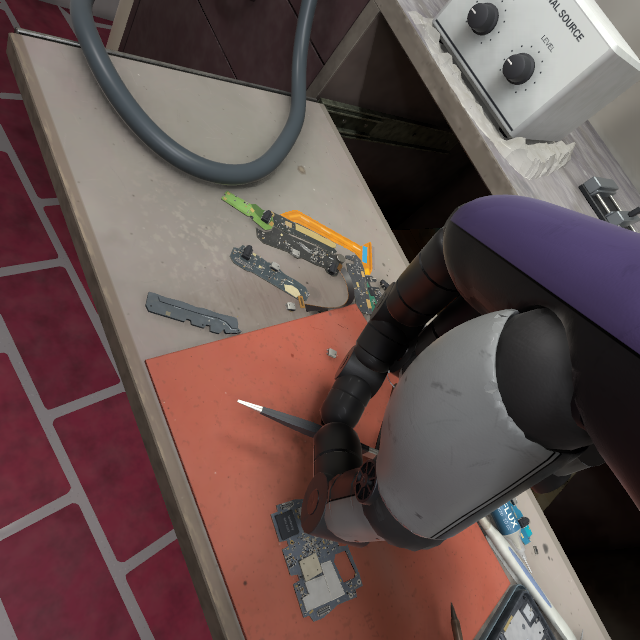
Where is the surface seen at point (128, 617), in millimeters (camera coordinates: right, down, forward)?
(-329, 511, 796)

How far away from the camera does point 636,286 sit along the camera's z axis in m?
0.102

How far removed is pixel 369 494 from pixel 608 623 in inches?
29.46

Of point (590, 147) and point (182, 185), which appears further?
point (590, 147)

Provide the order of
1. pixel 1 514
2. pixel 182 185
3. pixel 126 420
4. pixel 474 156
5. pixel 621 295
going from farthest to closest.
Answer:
pixel 126 420
pixel 1 514
pixel 474 156
pixel 182 185
pixel 621 295

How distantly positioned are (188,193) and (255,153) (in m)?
0.101

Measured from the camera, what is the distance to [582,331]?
109 mm

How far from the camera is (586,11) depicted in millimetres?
386

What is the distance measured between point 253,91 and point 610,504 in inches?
36.26

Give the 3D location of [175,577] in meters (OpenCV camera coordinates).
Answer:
(-0.269, 0.480, 0.864)

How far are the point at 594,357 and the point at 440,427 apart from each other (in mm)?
47

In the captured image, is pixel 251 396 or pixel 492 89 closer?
pixel 251 396

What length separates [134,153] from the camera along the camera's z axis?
1.142ft

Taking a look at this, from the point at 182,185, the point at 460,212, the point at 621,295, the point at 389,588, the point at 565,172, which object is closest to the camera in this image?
the point at 621,295

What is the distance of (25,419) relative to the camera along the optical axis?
2.753ft

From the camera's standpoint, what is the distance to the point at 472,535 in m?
0.370

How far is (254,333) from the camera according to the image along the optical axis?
1.096 feet

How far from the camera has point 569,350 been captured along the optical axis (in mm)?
112

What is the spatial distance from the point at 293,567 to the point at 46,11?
5.410ft

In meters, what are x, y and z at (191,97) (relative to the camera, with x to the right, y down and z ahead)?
(-0.115, -0.200, 0.416)

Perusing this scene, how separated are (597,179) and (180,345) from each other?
503 mm

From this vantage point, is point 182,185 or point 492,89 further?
point 492,89

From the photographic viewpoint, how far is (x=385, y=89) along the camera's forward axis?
60.0 cm
